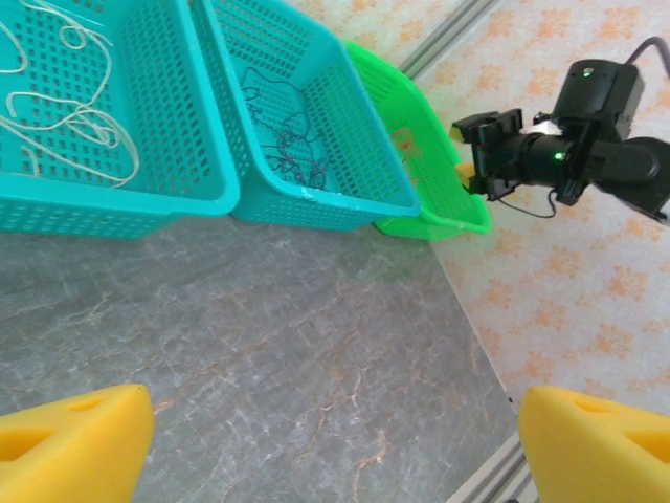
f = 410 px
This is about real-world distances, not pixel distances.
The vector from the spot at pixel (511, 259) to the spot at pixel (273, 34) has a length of 547 millimetres.
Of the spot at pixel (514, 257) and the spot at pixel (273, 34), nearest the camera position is the spot at pixel (273, 34).
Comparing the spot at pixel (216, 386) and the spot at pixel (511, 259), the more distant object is the spot at pixel (511, 259).
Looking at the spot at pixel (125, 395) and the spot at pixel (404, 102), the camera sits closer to the spot at pixel (125, 395).
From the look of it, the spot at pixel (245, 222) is 465 millimetres from the camera.
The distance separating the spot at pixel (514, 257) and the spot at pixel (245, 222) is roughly 508 millimetres.
